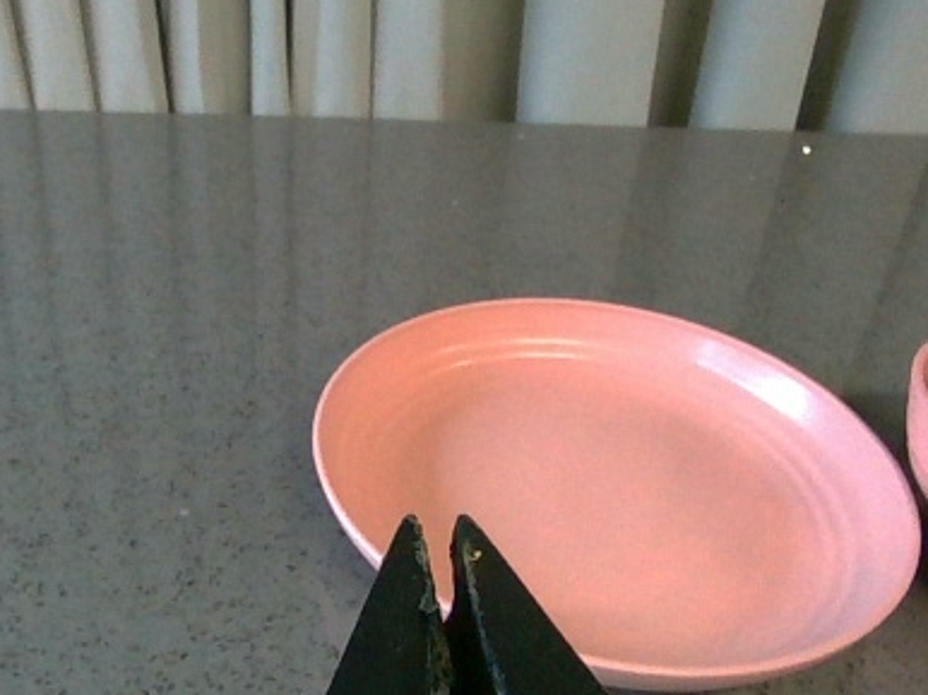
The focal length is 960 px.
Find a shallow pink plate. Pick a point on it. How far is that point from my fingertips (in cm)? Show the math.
Where the fingertips would meet: at (415, 531), depth ~ 10.2 cm
Shallow pink plate: at (708, 520), depth ~ 32.7 cm
Ahead = object depth - fingertip depth = 32.7 - 10.2 = 22.5 cm
Right of the fingertips ~ 12.0 cm
Down from the fingertips ~ 4.4 cm
Distance = sqrt(ahead**2 + right**2 + down**2) = sqrt(22.5**2 + 12.0**2 + 4.4**2) = 25.9 cm
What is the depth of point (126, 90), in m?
0.705
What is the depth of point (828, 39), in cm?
69.4
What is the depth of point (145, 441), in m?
0.368
